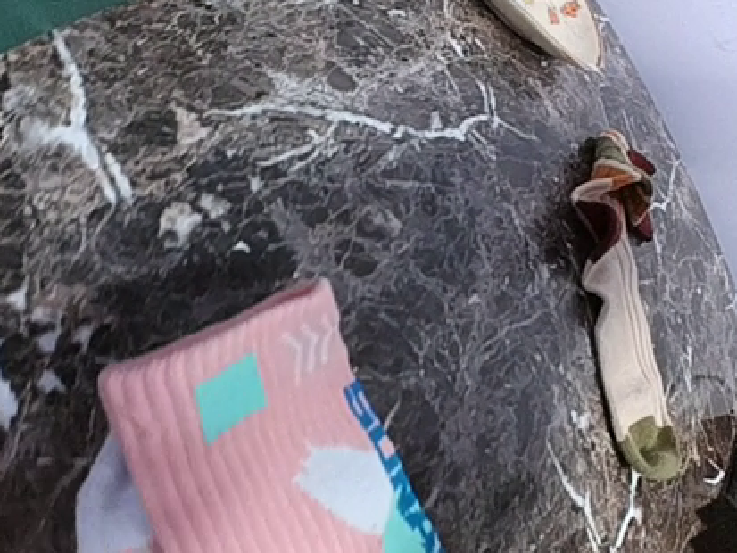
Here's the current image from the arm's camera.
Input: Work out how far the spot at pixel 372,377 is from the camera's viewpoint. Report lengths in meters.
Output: Around 0.212 meters
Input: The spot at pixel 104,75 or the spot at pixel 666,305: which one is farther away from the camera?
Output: The spot at pixel 666,305
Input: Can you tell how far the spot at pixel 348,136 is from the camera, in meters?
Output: Around 0.246 meters
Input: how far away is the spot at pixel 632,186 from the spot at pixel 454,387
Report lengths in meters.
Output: Around 0.237 meters
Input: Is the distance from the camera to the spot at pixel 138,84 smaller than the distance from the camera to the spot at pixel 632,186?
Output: Yes
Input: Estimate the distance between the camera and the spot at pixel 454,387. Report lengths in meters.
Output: Around 0.239 meters
